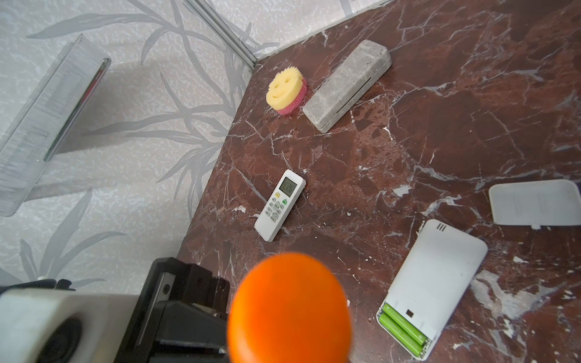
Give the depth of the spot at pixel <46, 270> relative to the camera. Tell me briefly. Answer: Around 49.6 cm.
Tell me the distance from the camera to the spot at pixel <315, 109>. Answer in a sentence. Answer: It's roughly 39.1 cm from the lens.
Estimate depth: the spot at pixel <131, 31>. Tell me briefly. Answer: Looks like 54.3 cm.
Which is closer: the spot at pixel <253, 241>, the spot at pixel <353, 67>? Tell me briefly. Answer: The spot at pixel <353, 67>, it seems.
